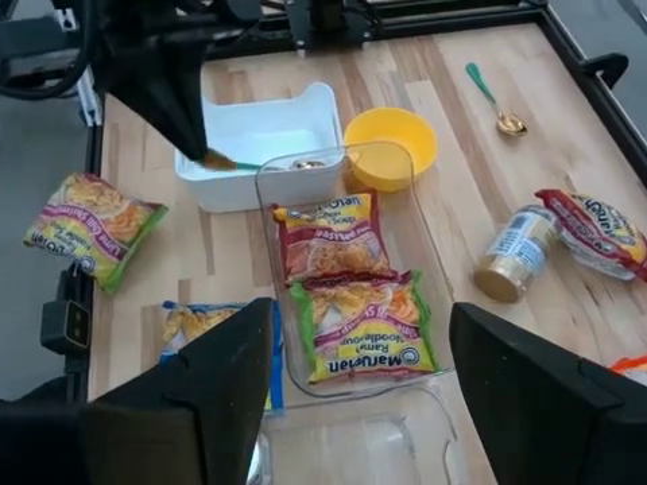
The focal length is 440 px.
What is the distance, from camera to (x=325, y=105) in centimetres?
57.3

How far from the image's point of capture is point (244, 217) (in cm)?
55.9

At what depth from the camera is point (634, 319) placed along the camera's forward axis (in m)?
0.499

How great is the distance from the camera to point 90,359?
470 mm

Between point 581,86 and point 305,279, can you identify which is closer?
point 305,279

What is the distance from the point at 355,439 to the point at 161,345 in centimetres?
23.0

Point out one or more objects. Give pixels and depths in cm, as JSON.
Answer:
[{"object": "white tub", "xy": [285, 113], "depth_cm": 60.1}]

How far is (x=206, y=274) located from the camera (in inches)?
20.49

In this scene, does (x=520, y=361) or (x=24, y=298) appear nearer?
(x=520, y=361)

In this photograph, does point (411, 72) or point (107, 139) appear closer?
point (107, 139)

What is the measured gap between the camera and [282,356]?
1.552ft

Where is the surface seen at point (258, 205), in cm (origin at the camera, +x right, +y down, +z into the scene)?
(-8.2, -4.7, 55.2)

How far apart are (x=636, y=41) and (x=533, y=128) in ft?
6.606

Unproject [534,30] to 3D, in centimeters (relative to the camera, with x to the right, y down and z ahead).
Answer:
(36.2, -36.4, 74.5)

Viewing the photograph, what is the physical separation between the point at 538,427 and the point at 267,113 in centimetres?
57.5

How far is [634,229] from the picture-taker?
486 millimetres

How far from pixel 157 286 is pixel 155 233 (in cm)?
7.2

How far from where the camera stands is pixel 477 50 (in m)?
0.719
